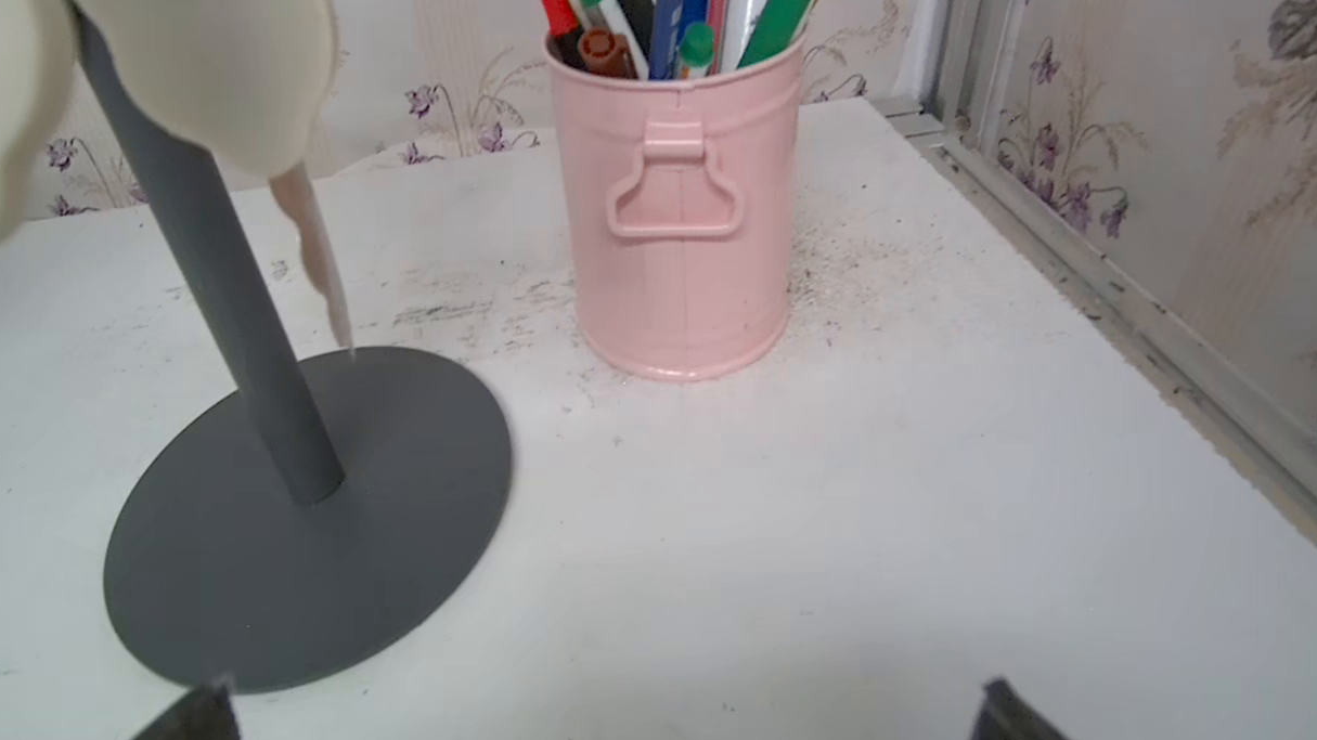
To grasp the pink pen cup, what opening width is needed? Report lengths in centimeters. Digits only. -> 8.2
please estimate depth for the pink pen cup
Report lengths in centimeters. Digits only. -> 23.0
